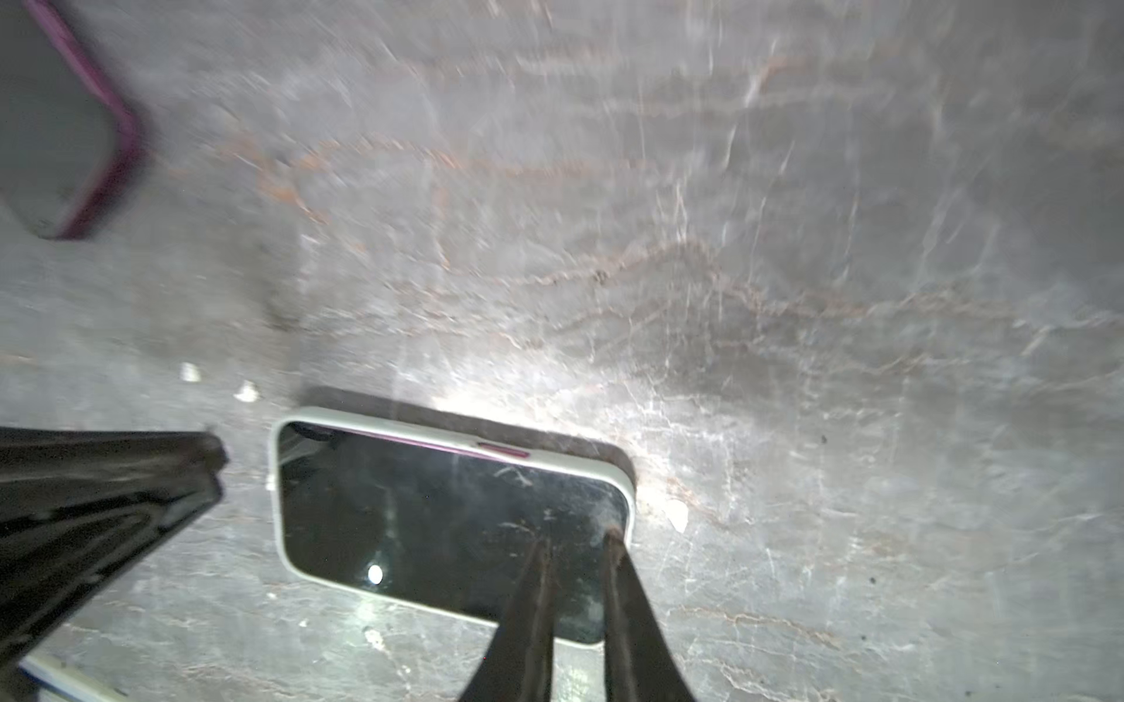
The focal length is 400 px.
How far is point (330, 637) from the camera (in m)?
0.196
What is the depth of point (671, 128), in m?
0.130
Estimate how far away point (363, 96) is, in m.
0.144
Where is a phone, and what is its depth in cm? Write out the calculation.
Position in the image: (411, 513)
Endpoints: (425, 609), (462, 433)
Apparent size = √((462 − 425)² + (609 − 433)²) = 180 px
Physical size ≈ 7.6 cm
Distance = focal length × physical size ÷ apparent size = 400 × 7.6 ÷ 180 = 16.9 cm
